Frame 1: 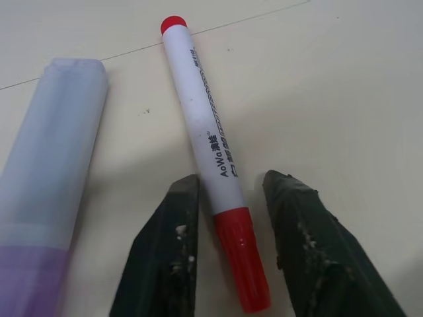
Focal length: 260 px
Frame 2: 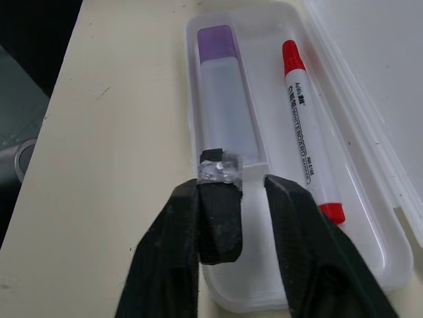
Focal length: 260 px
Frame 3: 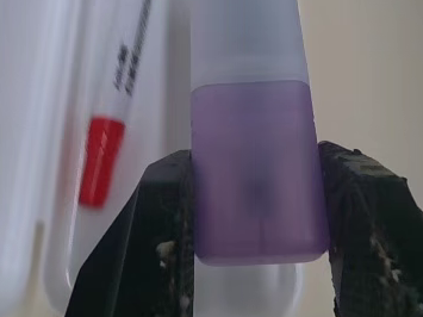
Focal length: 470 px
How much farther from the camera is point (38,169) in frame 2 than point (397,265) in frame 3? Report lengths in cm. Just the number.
10.9

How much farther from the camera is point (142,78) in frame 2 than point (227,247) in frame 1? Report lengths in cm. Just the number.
10.8

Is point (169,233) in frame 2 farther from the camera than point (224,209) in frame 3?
No

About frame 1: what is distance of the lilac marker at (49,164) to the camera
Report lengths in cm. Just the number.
9.8

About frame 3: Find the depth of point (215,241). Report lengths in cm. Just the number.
8.8

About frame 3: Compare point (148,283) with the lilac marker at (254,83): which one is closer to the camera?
point (148,283)

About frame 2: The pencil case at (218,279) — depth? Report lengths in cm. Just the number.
12.3

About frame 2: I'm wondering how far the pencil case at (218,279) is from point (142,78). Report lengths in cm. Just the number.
15.2

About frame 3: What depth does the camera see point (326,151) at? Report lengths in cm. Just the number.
9.4

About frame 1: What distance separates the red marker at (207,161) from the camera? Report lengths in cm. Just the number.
10.1

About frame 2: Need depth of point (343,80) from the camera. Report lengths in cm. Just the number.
17.3

